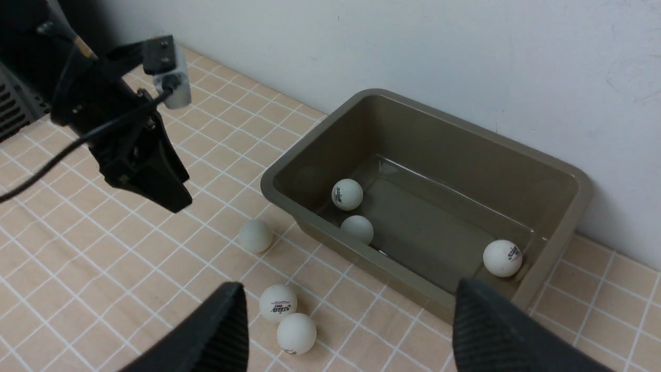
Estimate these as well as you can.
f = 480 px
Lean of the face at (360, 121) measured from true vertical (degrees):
12
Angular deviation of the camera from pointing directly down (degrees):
42
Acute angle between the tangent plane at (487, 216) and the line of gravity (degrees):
89
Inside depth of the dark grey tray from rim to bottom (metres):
0.089
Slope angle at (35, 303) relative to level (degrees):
0
